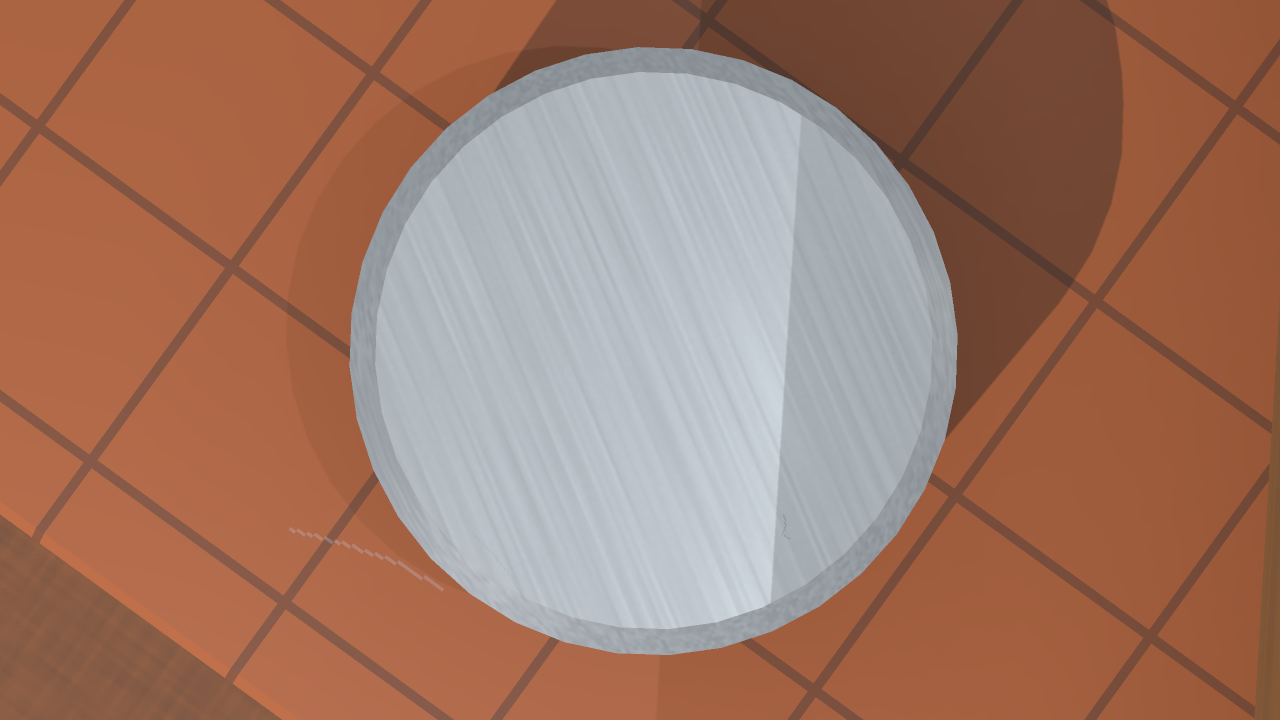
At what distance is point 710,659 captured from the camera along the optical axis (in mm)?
370

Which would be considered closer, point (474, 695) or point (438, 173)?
point (438, 173)

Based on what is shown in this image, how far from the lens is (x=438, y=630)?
370 millimetres

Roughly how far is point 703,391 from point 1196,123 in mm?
93

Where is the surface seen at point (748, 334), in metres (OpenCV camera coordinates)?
(0.015, -0.004, 0.336)

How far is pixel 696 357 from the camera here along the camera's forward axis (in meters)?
0.335

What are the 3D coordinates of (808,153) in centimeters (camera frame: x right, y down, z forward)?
(2.3, -2.9, 33.6)

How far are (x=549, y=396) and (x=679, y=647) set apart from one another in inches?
1.55

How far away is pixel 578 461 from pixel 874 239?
0.051 meters

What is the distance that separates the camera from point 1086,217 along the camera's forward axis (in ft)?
1.217

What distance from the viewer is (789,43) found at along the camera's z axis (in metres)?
0.371

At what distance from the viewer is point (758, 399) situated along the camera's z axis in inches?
13.21

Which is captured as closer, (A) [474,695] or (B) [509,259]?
(B) [509,259]

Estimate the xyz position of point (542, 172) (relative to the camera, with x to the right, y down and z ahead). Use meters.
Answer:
(-0.013, -0.026, 0.336)

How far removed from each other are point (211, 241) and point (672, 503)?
8.7 cm

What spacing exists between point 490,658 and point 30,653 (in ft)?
3.037

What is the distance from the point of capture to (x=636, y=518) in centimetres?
33.5

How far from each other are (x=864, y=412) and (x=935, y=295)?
0.019 metres

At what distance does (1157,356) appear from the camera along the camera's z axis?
0.371 meters

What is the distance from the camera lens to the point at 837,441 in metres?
0.335

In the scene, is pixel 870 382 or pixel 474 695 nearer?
pixel 870 382
